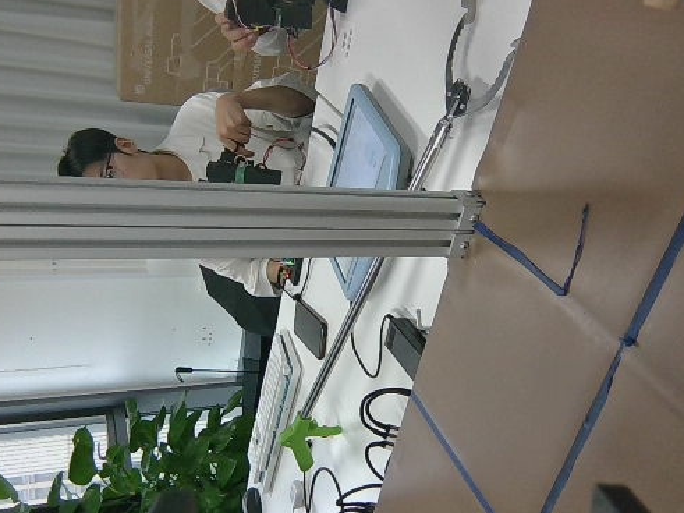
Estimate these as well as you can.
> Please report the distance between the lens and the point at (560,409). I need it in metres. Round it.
0.55 m.
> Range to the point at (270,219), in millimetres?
564 mm.
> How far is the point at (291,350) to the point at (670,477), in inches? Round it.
39 in.
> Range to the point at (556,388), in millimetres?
558 mm.
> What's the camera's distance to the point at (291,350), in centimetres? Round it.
138 cm.
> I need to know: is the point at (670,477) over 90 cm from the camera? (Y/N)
N.
